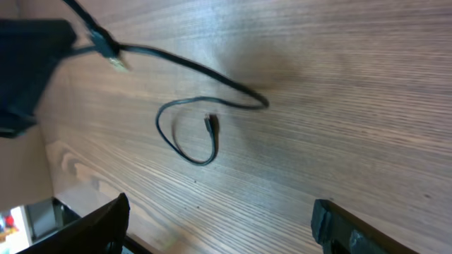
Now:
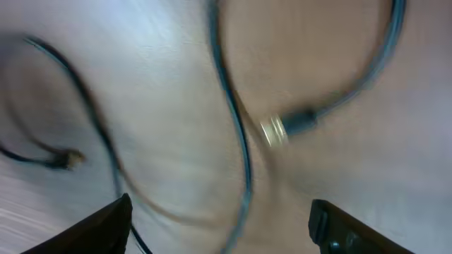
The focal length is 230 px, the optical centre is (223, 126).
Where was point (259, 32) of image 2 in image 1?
[339, 51]
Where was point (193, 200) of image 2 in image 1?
[287, 164]
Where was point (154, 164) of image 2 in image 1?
[262, 138]
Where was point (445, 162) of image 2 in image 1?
out of view
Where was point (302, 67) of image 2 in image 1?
[368, 71]
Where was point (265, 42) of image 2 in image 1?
[342, 57]
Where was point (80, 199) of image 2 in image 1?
[208, 163]
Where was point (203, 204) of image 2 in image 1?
[294, 168]
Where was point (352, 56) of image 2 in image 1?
[404, 63]
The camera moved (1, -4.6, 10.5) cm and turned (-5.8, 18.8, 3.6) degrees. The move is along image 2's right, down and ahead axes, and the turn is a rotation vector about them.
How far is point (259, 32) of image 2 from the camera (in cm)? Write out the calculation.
Same point in image 1: (339, 51)
Lens distortion: small
With the camera's turn undone = (339, 51) rotated by (5.8, -18.8, -3.6) degrees = (253, 28)
Shift in x = 253 - 259 = -6 px, too small to triangulate
Depth ≈ 13.8 cm
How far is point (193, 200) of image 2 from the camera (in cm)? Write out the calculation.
Same point in image 1: (287, 164)
Lens distortion: small
With the camera's turn undone = (287, 164) rotated by (5.8, -18.8, -3.6) degrees = (211, 138)
Shift in y = 138 - 200 = -62 px
Pixels from centre = 138 - 126 = 12 px
Depth = (focal length × move down - pixels from centre × move ahead) / shift = (230 × (-4.6) - 12 × 10.5) / (-62) = (-1058 - 126) / (-62) = -1184 / (-62) = 19.1 cm
